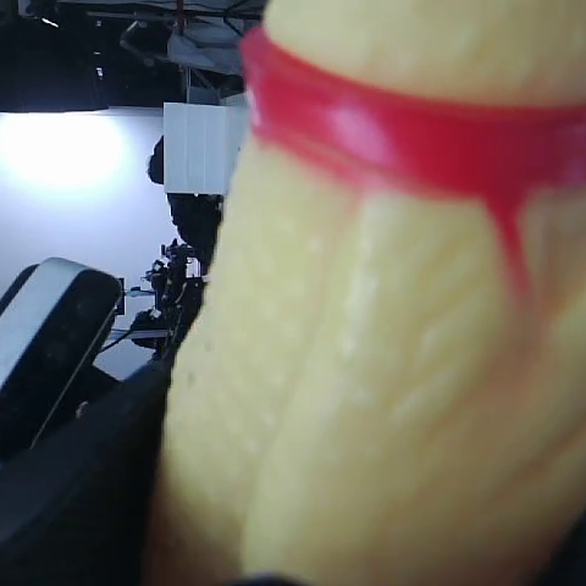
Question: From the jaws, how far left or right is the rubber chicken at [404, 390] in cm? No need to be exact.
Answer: From here, 1 centimeter right.

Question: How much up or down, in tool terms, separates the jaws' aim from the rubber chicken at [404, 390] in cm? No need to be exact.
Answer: 4 centimeters up in the wrist view.

